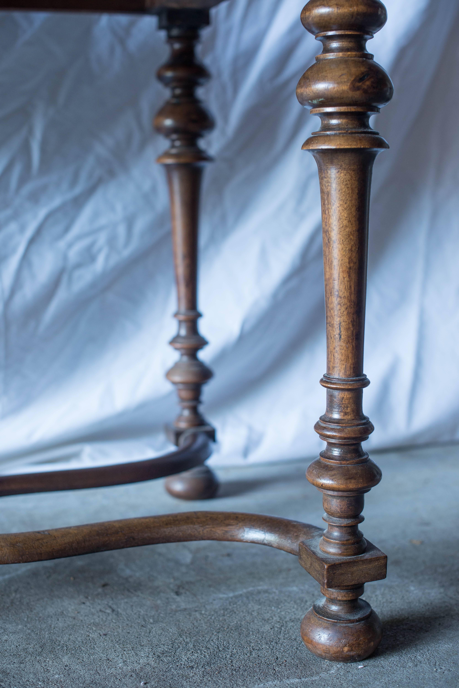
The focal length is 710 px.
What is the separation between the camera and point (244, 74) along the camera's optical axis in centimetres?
135

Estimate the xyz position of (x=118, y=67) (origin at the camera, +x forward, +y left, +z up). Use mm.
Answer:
(1325, 208, 517)

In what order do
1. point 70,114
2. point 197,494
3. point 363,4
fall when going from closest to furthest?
point 363,4 → point 197,494 → point 70,114

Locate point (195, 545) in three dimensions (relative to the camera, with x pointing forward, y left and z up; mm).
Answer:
(913, 44, -259)

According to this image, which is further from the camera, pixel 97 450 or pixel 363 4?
pixel 97 450

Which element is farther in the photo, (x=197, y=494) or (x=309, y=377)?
(x=309, y=377)

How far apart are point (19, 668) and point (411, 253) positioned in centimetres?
107

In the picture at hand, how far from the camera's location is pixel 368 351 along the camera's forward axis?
4.65 ft

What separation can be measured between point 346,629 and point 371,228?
94 centimetres

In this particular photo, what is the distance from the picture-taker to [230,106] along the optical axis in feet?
4.47

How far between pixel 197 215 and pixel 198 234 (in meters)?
0.08

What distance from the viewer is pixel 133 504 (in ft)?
3.59

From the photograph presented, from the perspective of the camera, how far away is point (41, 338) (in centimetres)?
136

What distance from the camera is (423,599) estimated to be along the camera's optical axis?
2.49 feet

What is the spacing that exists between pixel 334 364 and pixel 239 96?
2.87ft

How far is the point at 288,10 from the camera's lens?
51.3 inches

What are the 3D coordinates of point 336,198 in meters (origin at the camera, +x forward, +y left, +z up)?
(0.61, -0.09, 0.12)

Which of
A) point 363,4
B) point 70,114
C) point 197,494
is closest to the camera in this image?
point 363,4

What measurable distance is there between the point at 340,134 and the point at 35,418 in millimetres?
925

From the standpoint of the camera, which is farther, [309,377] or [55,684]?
[309,377]

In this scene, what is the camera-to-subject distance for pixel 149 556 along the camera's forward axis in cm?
88

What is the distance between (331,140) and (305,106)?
0.05 metres

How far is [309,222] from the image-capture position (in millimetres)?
1362
